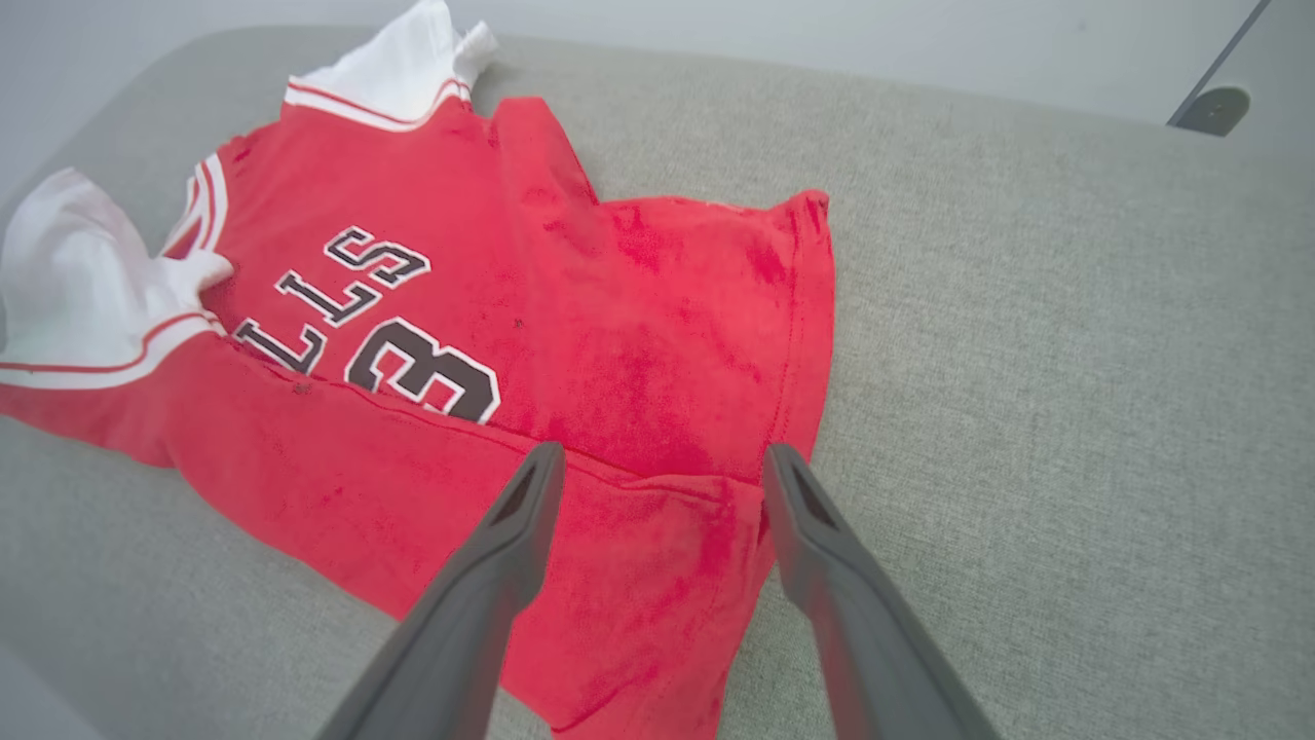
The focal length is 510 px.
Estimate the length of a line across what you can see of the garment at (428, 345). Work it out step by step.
True size ≈ 22.5 cm
Edges: (317, 569), (547, 110)
Apparent size = √((547 - 317)² + (569 - 110)²) = 513 px
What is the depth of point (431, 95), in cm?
31.6
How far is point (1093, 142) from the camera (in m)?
0.27
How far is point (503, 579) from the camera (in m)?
0.08
